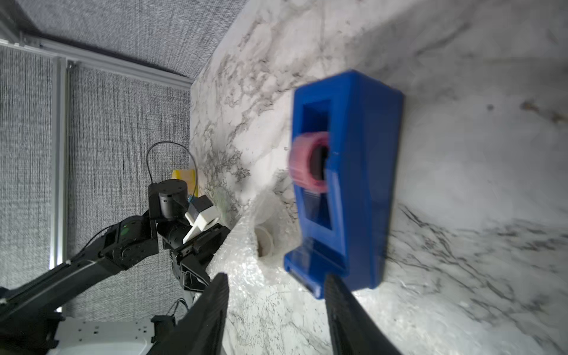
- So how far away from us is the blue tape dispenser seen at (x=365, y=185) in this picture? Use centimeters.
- From the viewpoint of this photo, the blue tape dispenser seen at (x=365, y=185) is 14.0 cm away.
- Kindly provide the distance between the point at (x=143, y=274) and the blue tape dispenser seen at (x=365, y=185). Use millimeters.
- The direct distance between the point at (x=143, y=274) and the blue tape dispenser seen at (x=365, y=185) works out to 913 mm.
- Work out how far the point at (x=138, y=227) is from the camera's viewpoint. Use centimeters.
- From the lens, the point at (x=138, y=227) is about 37.7 cm away.
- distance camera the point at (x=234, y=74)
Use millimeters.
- Measured from the camera, the point at (x=234, y=74) is 427 mm away.
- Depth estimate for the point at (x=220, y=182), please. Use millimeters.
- The depth of the point at (x=220, y=182) is 492 mm.
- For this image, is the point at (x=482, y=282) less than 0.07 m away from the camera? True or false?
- false
